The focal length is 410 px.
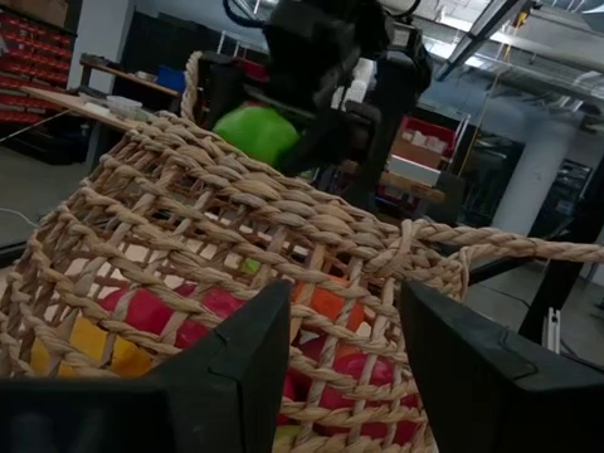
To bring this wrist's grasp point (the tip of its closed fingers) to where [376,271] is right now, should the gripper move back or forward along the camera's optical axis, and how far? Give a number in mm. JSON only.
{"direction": "forward", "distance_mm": 93}

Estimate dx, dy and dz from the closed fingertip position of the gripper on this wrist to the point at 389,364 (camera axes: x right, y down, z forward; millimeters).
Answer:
(28, 45, 81)

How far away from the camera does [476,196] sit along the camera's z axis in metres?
4.632

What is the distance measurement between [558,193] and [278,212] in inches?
201.81

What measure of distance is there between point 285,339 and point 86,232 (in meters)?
0.145

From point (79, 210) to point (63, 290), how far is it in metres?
0.047

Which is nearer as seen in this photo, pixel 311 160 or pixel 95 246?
pixel 95 246

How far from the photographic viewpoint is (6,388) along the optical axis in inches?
1.37

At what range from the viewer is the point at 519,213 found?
4.488 metres

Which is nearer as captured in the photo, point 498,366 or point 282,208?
point 498,366

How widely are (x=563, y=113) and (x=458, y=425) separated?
522.7cm

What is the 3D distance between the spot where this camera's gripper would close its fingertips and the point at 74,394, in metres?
0.081

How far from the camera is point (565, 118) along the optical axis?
432.3cm

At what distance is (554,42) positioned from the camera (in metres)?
3.674

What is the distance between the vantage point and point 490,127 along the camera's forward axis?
14.784 ft

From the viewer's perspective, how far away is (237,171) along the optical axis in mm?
220

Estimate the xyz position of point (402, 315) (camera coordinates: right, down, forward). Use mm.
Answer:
(25, 23, 102)

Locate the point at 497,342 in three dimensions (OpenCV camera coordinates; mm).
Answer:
(34, 20, 69)

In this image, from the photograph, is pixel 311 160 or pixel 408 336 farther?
pixel 311 160

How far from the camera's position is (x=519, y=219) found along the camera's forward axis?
14.709 feet

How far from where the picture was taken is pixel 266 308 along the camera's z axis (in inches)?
3.34

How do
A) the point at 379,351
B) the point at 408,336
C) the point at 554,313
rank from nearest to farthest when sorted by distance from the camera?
the point at 408,336 < the point at 379,351 < the point at 554,313

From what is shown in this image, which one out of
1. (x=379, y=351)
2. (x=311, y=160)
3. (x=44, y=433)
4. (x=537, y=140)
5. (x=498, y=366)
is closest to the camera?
(x=44, y=433)

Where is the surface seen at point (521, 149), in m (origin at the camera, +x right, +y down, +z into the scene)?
(2.476, -0.872, 4.503)

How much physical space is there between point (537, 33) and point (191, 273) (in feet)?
14.845

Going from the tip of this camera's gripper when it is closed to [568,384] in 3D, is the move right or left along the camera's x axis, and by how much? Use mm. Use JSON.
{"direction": "right", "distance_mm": 24}
